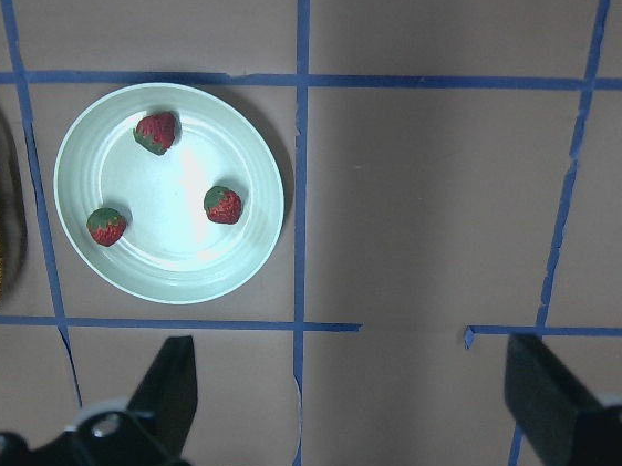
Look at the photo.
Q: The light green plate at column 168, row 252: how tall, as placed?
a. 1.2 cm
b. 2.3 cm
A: b
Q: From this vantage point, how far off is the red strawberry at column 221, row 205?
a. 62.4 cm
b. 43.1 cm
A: b
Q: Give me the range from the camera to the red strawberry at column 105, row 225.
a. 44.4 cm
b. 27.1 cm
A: a
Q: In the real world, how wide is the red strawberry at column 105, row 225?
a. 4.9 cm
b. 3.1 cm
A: b
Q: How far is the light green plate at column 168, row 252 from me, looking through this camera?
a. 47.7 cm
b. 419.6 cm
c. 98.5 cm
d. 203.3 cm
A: a
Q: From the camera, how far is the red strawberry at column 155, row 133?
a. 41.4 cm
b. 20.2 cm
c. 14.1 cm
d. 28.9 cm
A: a
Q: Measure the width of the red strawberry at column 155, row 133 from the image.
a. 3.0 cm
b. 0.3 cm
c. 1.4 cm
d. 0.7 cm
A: a
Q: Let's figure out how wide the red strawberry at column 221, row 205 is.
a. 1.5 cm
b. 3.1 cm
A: b
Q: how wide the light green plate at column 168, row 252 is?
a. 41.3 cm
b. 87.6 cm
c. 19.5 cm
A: c
